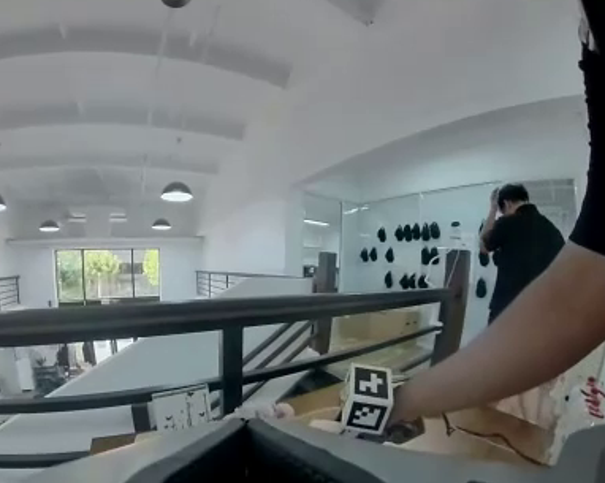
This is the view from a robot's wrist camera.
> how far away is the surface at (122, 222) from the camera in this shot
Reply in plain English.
The camera sees the surface at (122, 222) at a depth of 192.8 in.
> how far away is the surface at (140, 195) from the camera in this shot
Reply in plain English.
The camera sees the surface at (140, 195) at a depth of 203.5 in.
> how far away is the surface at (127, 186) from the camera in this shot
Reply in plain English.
The camera sees the surface at (127, 186) at a depth of 193.8 in.
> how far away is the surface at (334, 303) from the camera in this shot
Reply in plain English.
The camera sees the surface at (334, 303) at a depth of 30.4 in.
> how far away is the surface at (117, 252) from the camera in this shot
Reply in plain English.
The camera sees the surface at (117, 252) at a depth of 187.5 in.
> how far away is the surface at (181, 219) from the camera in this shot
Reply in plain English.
The camera sees the surface at (181, 219) at a depth of 228.6 in.
